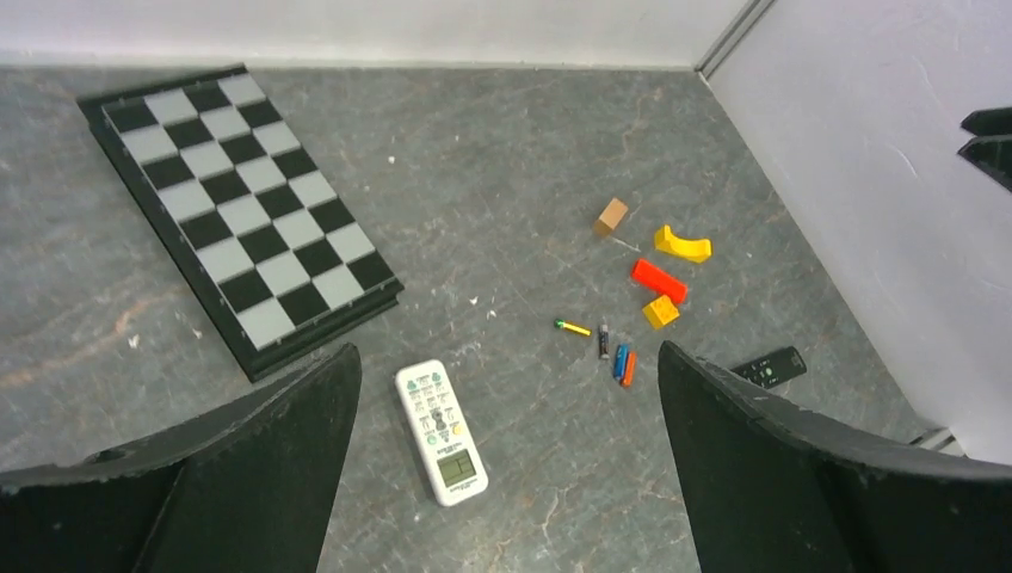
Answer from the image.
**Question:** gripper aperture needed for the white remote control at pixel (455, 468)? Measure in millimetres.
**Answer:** about 47 millimetres

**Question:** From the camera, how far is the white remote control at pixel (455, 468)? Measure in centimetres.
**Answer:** about 46.9 centimetres

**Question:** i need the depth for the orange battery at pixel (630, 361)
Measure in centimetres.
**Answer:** about 60.3 centimetres

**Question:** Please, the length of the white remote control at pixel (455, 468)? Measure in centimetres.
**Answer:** about 12.9 centimetres

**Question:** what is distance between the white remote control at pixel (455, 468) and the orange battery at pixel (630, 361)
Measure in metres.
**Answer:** about 0.245 metres

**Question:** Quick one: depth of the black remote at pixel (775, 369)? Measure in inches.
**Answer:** about 26.4 inches

